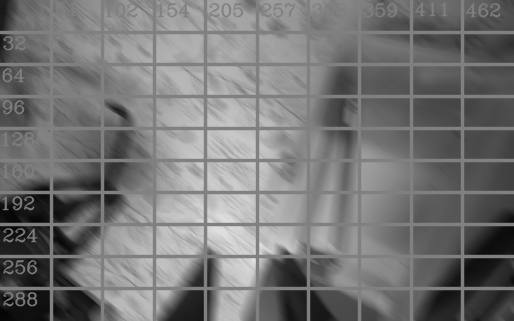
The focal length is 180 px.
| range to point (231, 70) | 0.235 m. |
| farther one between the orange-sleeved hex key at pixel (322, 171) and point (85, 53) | Point (85, 53). |
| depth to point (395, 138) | 0.190 m. |
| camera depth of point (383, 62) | 0.143 m. |
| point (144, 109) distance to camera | 0.272 m. |
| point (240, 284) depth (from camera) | 0.244 m. |
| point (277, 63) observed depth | 0.219 m. |
